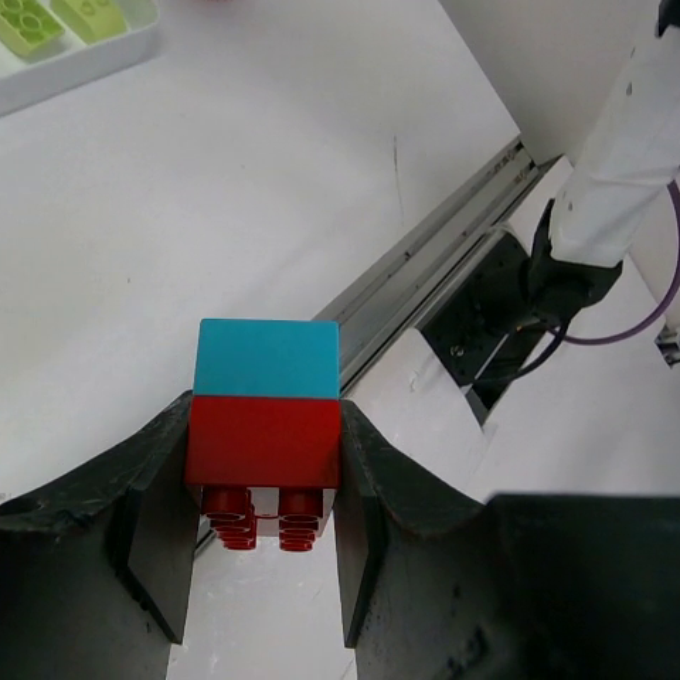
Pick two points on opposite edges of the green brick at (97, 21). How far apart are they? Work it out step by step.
Real span ≈ 4.3 cm
Edge pixels: (64, 21), (125, 21)
Apparent span = 125 - 64 = 61 px
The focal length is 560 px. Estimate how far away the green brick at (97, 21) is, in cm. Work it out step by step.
Distance from the camera = focal length * real span / apparent span = 560 * 4.3 / 61 = 39.5 cm
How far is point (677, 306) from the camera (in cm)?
74.2
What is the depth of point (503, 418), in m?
0.565
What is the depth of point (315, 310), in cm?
47.4
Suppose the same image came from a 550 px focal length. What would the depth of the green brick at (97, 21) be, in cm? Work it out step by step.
Distance from the camera = focal length * real span / apparent span = 550 * 4.3 / 61 = 38.8 cm
